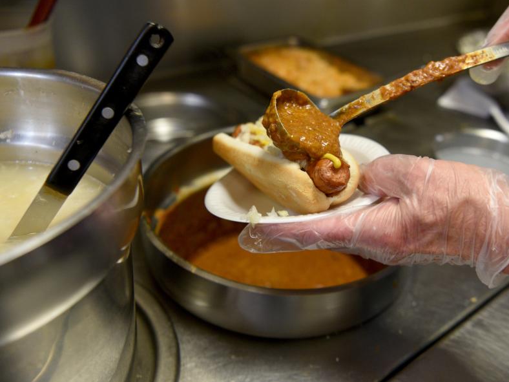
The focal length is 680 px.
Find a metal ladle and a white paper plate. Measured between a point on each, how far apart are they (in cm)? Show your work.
Metal ladle: at (363, 104), depth ≈ 52.3 cm
White paper plate: at (247, 195), depth ≈ 54.2 cm
Offset across the image ≈ 11.4 cm
Depth offset = 54.2 - 52.3 = 1.9 cm
Straight-line distance = √(offset across the image² + depth offset²) = √(11.4² + 1.9²) = 11.6 cm
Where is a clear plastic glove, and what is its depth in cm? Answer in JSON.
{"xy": [417, 218], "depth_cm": 46.7}
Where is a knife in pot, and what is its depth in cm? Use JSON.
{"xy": [96, 127], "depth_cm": 39.0}
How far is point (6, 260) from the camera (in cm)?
32.5
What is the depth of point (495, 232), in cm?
45.3
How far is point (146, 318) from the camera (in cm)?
52.2
